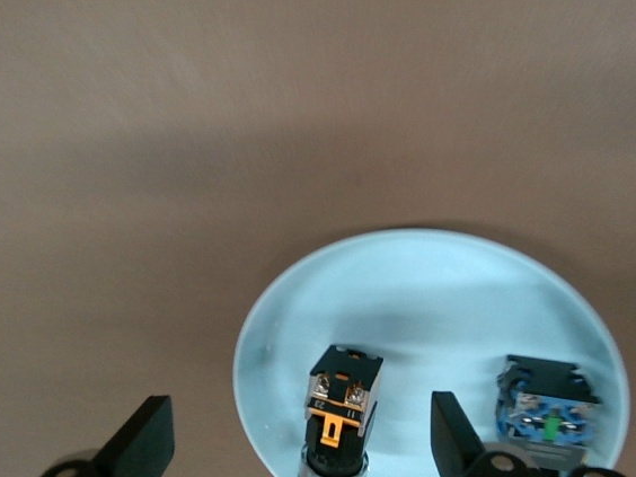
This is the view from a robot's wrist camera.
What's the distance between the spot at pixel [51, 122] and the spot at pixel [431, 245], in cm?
Close to 19.7cm.

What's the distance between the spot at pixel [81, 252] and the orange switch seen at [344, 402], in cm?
Close to 16.5cm.

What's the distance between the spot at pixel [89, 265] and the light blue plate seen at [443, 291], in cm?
Close to 19.0cm.

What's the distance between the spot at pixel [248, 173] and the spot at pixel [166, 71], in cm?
Close to 5.9cm.

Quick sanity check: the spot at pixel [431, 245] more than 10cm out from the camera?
Yes

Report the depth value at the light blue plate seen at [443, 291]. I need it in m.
Estimated at 0.197m.

